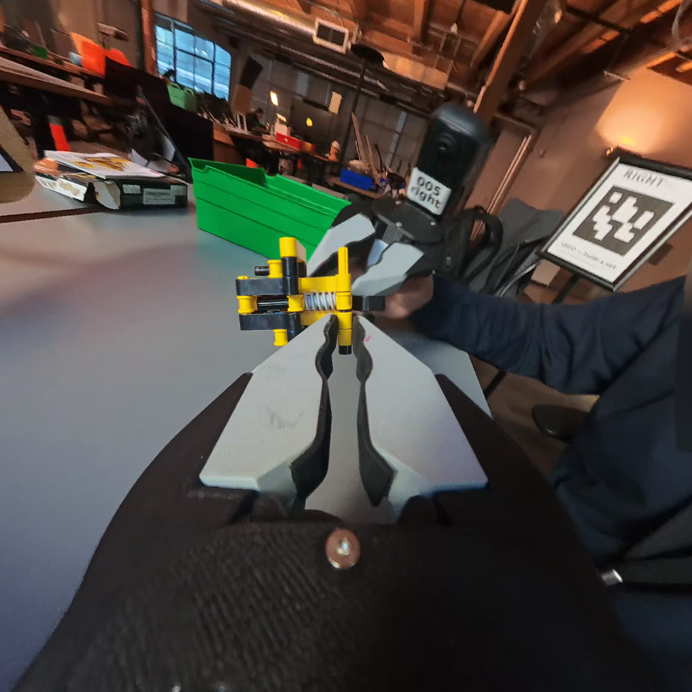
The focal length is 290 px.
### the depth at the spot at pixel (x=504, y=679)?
38 millimeters

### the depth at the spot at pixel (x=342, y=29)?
4637 millimeters

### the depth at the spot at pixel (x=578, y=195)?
4178 millimeters

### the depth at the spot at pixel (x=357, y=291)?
201 millimeters

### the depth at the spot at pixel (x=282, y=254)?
131 millimeters

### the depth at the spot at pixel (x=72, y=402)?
182 millimeters

